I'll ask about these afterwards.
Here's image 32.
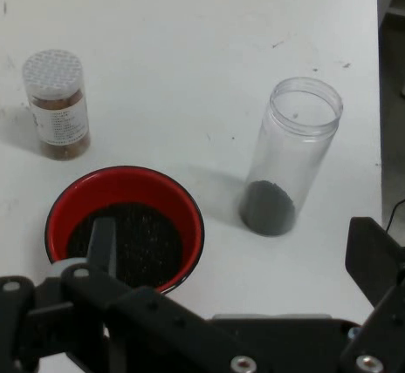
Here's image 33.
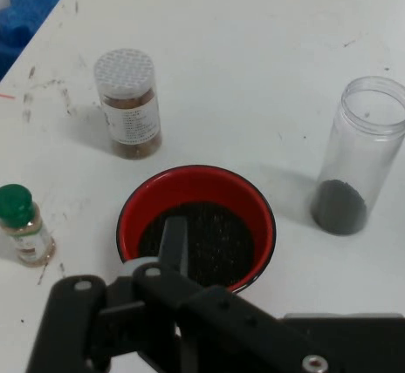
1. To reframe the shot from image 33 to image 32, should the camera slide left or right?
right
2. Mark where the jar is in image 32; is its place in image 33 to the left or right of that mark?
right
